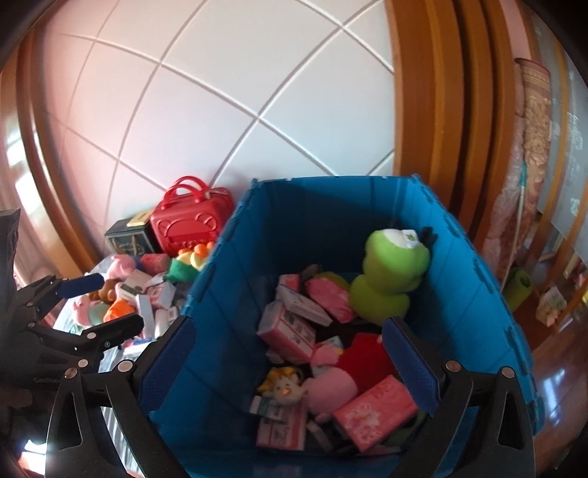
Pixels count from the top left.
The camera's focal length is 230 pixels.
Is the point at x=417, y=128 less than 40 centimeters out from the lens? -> nope
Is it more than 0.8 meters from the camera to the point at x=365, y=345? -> nope
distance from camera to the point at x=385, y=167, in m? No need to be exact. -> 0.72 meters
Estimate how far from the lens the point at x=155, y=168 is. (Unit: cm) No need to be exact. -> 71 centimeters
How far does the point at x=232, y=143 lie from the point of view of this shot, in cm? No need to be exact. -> 67 centimeters
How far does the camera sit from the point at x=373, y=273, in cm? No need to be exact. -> 41 centimeters
